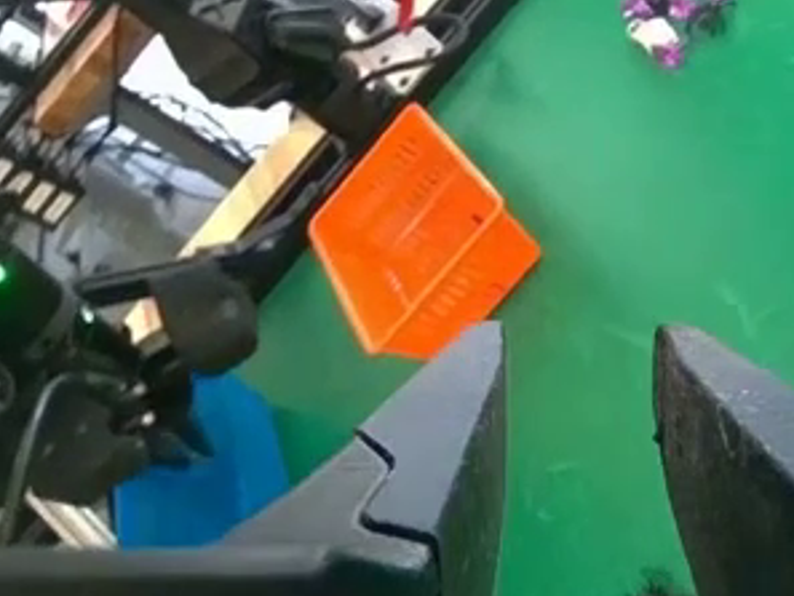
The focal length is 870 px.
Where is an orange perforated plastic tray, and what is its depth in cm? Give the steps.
Pixel: (421, 241)
Edge pixels: (342, 308), (484, 178)
Apparent size = √((484 - 342)² + (308 - 178)²) = 193 px
Real size ≈ 12.5 cm
Depth = focal length × real size / apparent size = 870 × 12.5 / 193 = 56.3 cm
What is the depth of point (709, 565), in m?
0.087
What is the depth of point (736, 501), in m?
0.079
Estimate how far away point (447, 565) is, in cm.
6.2
